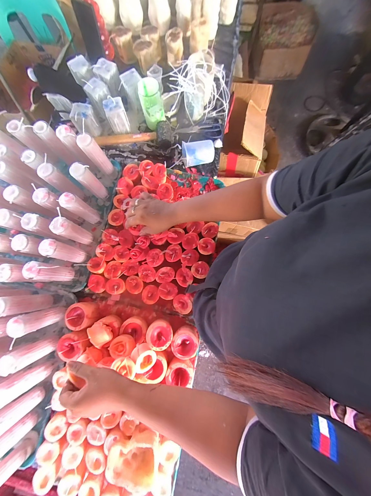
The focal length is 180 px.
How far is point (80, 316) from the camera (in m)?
0.47
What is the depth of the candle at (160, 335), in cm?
49.0
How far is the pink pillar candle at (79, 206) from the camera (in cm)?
50.4
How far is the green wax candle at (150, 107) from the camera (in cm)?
58.3
